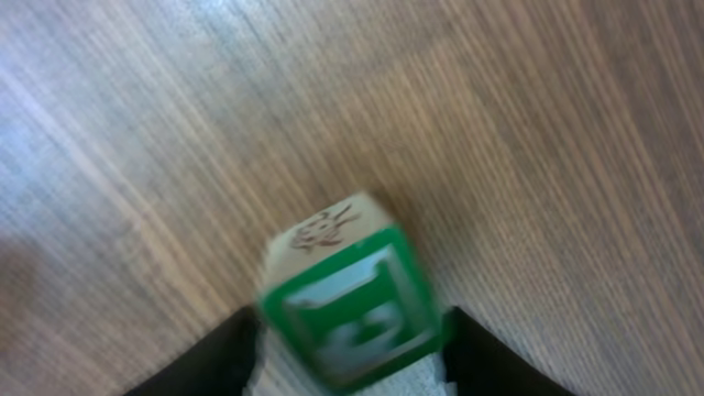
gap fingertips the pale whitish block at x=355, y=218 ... 3.2 centimeters
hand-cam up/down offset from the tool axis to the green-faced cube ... 2.0 centimeters up
